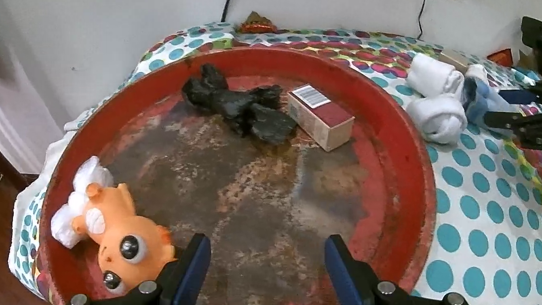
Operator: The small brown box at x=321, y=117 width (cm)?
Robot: I'd say 3.5 centimetres.
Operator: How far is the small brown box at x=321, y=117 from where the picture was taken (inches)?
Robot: Roughly 7.7 inches from the viewpoint.
